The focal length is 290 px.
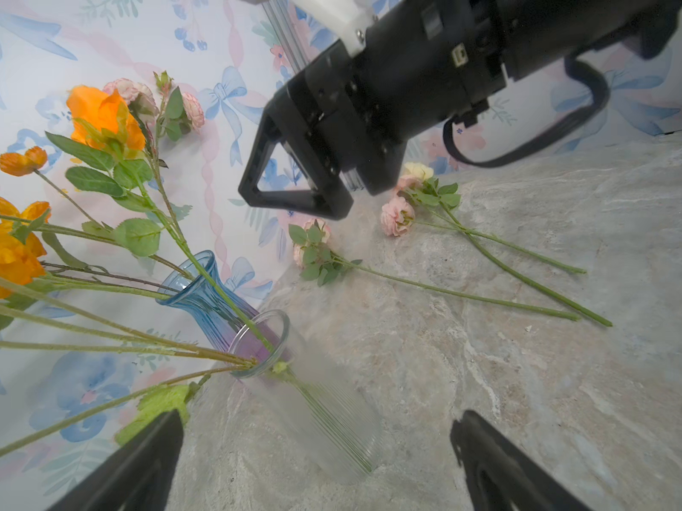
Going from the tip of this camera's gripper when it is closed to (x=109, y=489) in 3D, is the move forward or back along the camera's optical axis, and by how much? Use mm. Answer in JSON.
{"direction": "back", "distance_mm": 35}

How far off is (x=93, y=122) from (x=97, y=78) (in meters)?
0.307

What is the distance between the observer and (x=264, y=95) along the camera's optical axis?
713 millimetres

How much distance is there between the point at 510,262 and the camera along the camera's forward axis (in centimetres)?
44.3

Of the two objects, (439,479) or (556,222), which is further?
(556,222)

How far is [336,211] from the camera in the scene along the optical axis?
0.167 meters

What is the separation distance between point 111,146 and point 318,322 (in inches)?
15.42

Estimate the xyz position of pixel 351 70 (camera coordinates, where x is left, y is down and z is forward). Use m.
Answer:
(-0.004, -0.082, 0.139)

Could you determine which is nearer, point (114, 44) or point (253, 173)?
point (253, 173)

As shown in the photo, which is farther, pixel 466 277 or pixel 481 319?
pixel 466 277

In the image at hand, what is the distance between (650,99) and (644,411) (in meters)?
0.508

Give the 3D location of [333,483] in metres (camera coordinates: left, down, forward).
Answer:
(0.011, 0.251, 0.332)

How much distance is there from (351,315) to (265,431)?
21.8 centimetres

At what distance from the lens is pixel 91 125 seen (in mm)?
267

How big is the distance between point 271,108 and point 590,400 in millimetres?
365

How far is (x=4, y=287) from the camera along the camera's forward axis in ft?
0.605

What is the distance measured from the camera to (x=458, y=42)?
12.5cm

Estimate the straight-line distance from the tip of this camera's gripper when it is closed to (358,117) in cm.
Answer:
12.1

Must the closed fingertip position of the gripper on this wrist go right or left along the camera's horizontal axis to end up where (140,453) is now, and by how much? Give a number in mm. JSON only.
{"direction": "left", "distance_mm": 43}

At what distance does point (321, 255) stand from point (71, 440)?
541 mm

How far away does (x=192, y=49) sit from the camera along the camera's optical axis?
0.584m

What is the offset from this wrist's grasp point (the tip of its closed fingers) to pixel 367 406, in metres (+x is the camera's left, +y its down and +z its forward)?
(-0.039, 0.117, 0.252)

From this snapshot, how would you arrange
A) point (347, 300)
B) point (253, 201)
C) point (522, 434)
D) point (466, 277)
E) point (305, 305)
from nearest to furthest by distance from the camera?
point (253, 201) < point (522, 434) < point (466, 277) < point (347, 300) < point (305, 305)

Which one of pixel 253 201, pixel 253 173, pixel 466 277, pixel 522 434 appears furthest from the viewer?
pixel 466 277

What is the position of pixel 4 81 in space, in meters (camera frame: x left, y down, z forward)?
(0.499, -0.243, 0.389)

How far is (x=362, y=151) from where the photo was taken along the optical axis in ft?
0.467

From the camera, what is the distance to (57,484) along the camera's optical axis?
0.425m
